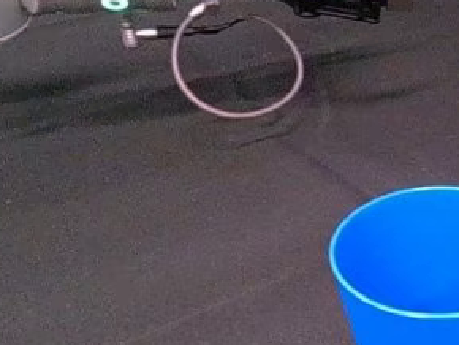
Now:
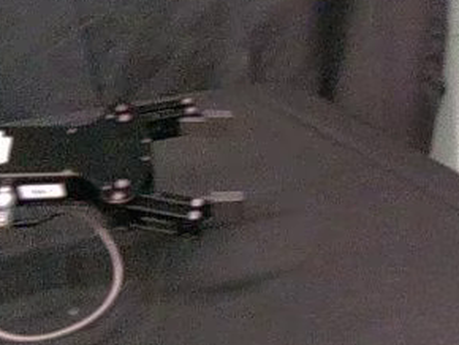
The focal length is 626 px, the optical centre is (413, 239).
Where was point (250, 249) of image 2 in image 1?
[397, 69]
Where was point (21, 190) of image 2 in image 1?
out of view
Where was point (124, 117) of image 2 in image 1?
out of view
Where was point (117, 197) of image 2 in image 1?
out of view
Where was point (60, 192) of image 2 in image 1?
out of view
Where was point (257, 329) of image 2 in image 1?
[423, 120]
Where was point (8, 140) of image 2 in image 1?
out of view
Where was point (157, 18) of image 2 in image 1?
out of view
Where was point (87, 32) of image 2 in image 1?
out of view
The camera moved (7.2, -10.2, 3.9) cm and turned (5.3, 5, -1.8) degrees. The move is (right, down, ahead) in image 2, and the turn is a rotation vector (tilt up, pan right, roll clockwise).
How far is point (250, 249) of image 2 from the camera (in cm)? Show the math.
Same point in image 1: (397, 69)
Lens distortion: small
With the camera's turn undone = (397, 69) rotated by (-5.3, -5, 1.8) degrees = (347, 128)
Disparity in y = 128 - 249 = -121 px
Pixels from centre = 128 - 239 = -111 px
Depth = (focal length * move down - pixels from centre * move ahead) / disparity = (626 * (-10.2) - (-111) * 3.9) / (-121) = (-6385.2 - (-432.9)) / (-121) = -5952.3 / (-121) = 49.2 cm
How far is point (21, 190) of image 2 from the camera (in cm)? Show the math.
Same point in image 1: out of view, so can't triangulate
Depth by eye ≈ 34.7 cm
